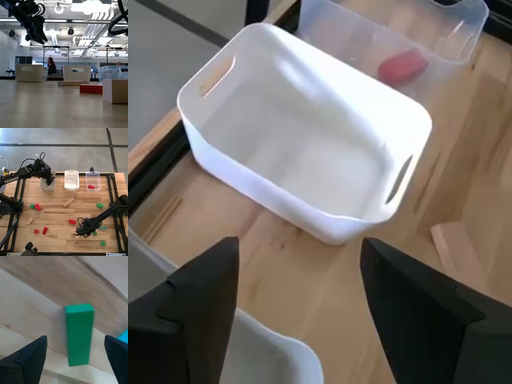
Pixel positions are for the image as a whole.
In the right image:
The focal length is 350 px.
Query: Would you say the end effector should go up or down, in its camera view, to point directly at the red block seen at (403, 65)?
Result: up
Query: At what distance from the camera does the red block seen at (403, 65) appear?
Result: about 37.9 centimetres
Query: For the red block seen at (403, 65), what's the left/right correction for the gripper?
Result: right by 13.1 centimetres
